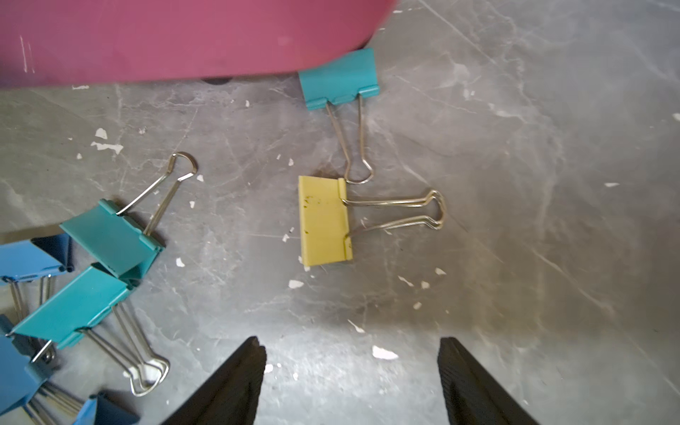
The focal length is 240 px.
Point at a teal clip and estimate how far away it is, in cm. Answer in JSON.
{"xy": [334, 83], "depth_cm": 15.9}
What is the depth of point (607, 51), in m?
0.17
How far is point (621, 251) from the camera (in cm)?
15.9
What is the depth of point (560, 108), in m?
0.17
